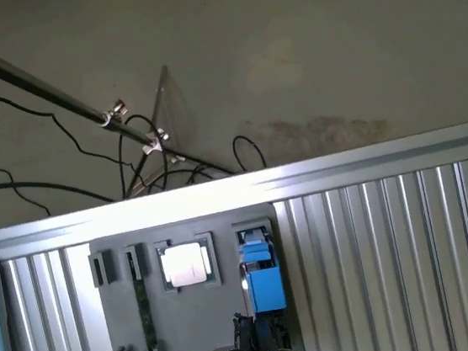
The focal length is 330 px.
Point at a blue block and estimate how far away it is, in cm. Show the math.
Pixel: (265, 286)
Endpoints: (262, 269), (270, 310)
Size in pixels = sqrt((270 - 262)^2 + (310 - 269)^2) = 42 px
Real size ≈ 2.5 cm
Depth = focal length * real size / size in pixels = 330 * 2.5 / 42 = 19.6 cm
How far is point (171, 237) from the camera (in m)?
0.358
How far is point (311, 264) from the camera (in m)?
0.359
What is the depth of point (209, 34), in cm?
120.4
